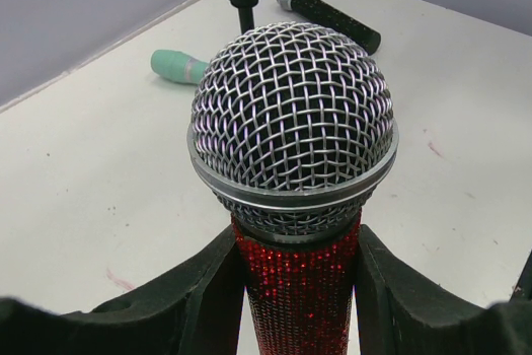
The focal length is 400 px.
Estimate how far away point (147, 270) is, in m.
0.424
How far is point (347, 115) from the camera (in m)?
0.088
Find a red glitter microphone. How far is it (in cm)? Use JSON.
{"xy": [292, 133], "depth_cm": 8.5}
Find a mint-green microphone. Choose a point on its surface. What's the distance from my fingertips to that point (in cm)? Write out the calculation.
Where the fingertips would meet: at (301, 234), depth ≈ 14.9 cm
Mint-green microphone: at (177, 67), depth ≈ 58.5 cm
Forward = object depth − fingertip depth = 58.5 − 14.9 = 43.6 cm
Right of the fingertips ≈ -20.2 cm
Down from the fingertips ≈ -19.1 cm
Distance = √(forward² + right² + down²) = √(43.6² + (-20.2)² + (-19.1)²) = 51.7 cm
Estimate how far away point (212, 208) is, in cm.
47.2
